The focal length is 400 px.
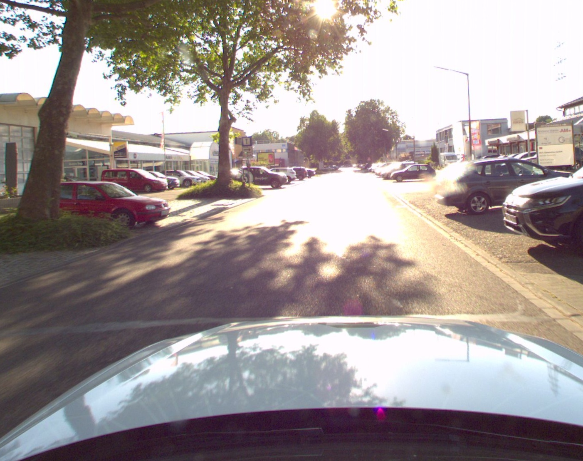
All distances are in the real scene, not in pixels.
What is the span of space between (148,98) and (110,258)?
20.6 m

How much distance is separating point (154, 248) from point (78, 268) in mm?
1632

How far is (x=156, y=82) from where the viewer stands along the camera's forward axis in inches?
1111

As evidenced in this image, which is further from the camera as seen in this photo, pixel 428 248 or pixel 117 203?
pixel 117 203

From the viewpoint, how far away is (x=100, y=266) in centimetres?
778

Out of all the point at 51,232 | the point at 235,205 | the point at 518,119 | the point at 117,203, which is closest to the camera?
the point at 51,232

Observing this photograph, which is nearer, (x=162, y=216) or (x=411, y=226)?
(x=411, y=226)

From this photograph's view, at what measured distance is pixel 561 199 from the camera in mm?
5517

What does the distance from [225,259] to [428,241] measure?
3.91 metres

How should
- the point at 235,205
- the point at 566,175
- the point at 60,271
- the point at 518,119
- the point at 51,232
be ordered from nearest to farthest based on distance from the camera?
the point at 566,175, the point at 60,271, the point at 51,232, the point at 235,205, the point at 518,119

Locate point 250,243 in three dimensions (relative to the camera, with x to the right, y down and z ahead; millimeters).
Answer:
(-796, 226, 8660)

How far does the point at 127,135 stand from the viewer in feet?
187

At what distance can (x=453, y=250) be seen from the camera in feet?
23.2

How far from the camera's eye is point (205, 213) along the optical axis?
16.9 metres

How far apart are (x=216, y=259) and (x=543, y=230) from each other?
532cm

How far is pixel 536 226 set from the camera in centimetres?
570

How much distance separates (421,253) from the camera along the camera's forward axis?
23.0ft

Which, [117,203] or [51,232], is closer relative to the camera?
[51,232]

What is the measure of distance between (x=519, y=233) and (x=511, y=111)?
29427mm

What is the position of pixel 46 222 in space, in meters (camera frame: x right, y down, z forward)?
(-5.59, -0.27, 10.28)

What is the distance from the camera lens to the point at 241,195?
23.6 m

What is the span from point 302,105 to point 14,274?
1992 centimetres

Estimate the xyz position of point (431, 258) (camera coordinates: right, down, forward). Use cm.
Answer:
(235, 45, 665)
